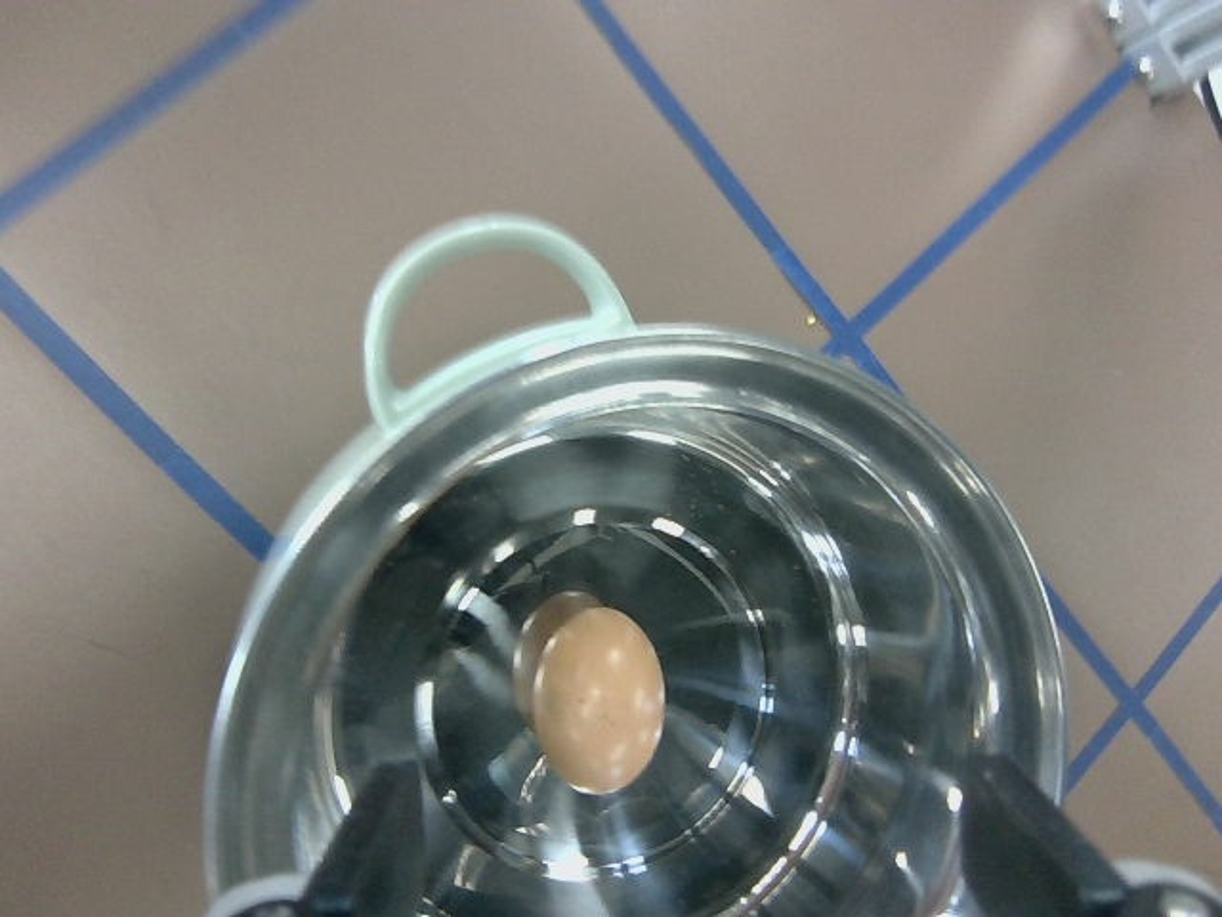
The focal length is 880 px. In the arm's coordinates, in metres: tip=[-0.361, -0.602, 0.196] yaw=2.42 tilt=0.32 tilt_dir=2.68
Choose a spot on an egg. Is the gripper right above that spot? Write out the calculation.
Egg: at (587, 669)
Where the gripper would land: (519, 622)
Offset right in the picture ≈ 0.013 m
Offset up in the picture ≈ -0.009 m
Picture right, in the arm's axes = (cos(yaw), sin(yaw)) = (cos(2.42), sin(2.42)) = (-0.751, 0.661)
Picture up, in the arm's axes = (-sin(yaw), cos(yaw)) = (-0.661, -0.751)
Move = offset right × picture right + offset up × picture up = 0.013 × (-0.751, 0.661) + (-0.009) × (-0.661, -0.751) = (-0.004, 0.015) m
Goal = tip + move = (-0.361, -0.602) + (-0.004, 0.015) = (-0.365, -0.587) m
Distance to move = √((-0.004)² + 0.015²) = 0.016 m
Lined up (within 0.02 m)? 0.016 < 0.02, so yes
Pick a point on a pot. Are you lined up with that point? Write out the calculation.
Pot: at (829, 581)
Where the gripper would land: (519, 622)
Offset right in the picture ≈ 0.108 m
Offset up in the picture ≈ 0.010 m
Picture right, in the arm's axes = (cos(yaw), sin(yaw)) = (cos(2.42), sin(2.42)) = (-0.751, 0.661)
Picture up, in the arm's axes = (-sin(yaw), cos(yaw)) = (-0.661, -0.751)
Move = offset right × picture right + offset up × picture up = 0.108 × (-0.751, 0.661) + 0.010 × (-0.661, -0.751) = (-0.088, 0.064) m
Goal = tip + move = (-0.361, -0.602) + (-0.088, 0.064) = (-0.449, -0.538) m
Distance to move = √((-0.088)² + 0.064²) = 0.109 m
Lined up (within 0.02 m)? 0.109 ≥ 0.02, so no
